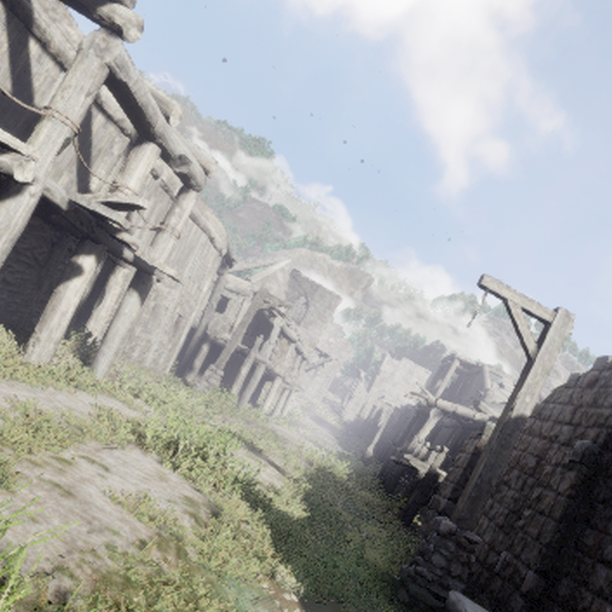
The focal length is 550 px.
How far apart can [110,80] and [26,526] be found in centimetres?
684

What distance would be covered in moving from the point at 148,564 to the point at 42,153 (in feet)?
18.7

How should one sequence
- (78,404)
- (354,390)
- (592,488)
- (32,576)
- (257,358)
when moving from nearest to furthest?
(32,576)
(78,404)
(592,488)
(257,358)
(354,390)

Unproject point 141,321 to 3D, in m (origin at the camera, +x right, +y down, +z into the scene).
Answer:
(-5.16, 0.52, 17.79)

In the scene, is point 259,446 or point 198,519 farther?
point 259,446

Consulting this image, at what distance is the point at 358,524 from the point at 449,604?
16.1ft

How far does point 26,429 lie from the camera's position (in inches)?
207

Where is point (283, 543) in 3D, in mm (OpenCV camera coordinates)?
(-256, 2848, 6598)

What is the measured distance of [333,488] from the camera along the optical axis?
1380 cm

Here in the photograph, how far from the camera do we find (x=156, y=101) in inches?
404

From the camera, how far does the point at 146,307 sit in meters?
17.8

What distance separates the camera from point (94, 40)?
8.19 meters

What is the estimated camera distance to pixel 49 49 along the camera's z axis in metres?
9.93

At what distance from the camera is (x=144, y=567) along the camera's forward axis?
4019 mm

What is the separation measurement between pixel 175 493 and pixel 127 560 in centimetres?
219

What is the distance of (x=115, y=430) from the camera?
24.6ft

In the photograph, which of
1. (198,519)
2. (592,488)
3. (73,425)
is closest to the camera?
(198,519)

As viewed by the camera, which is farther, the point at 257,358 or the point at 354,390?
the point at 354,390

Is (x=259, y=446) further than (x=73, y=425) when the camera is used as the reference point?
Yes

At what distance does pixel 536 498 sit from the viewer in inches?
388

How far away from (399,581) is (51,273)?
9.47 metres

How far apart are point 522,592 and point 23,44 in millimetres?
12099

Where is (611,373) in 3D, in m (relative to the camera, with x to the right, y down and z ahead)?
(5.79, 1.29, 10.20)
